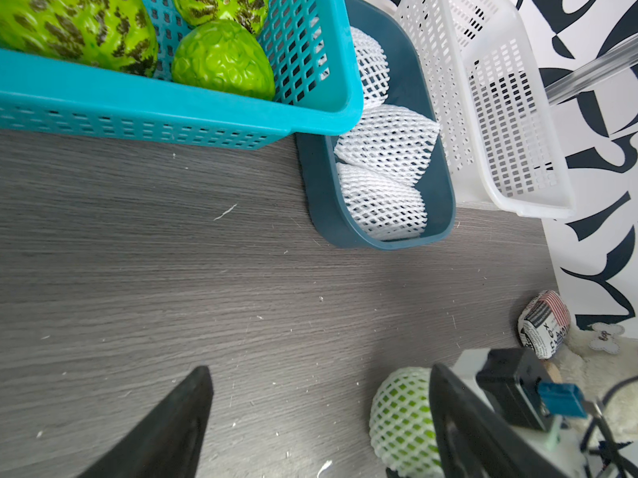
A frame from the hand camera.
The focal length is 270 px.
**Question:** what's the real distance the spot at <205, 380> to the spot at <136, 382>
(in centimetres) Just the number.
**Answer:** 11.4

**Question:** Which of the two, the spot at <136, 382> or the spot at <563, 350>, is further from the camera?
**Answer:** spot at <563, 350>

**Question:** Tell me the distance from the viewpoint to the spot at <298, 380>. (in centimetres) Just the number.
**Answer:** 22.6

